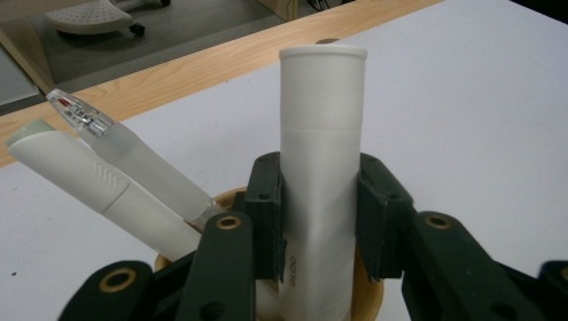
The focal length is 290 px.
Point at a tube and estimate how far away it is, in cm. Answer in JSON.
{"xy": [322, 174], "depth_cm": 8.3}
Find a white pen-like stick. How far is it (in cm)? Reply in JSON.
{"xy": [87, 183], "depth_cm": 7.8}
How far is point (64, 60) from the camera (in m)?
1.345
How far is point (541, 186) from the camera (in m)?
0.210
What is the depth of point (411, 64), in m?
0.302
